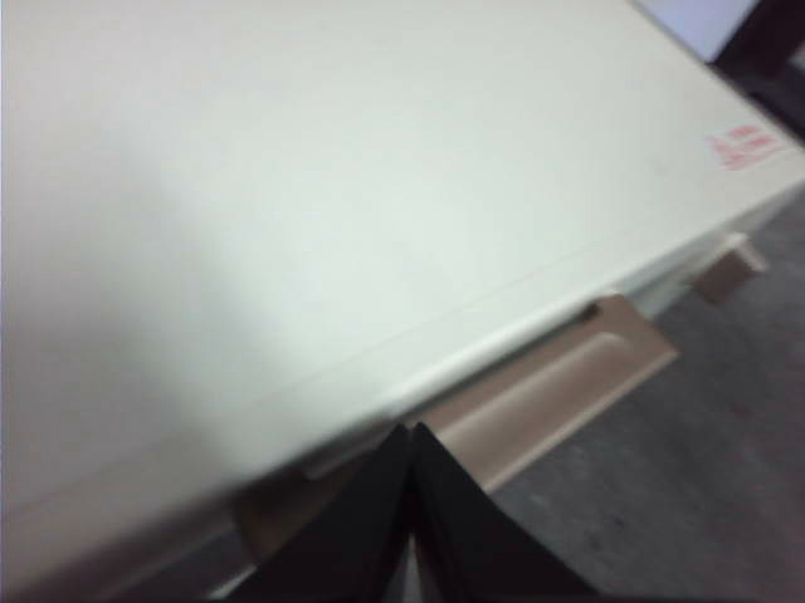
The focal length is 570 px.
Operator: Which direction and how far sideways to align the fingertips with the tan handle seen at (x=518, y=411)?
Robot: I'd say 2.7 centimetres right.
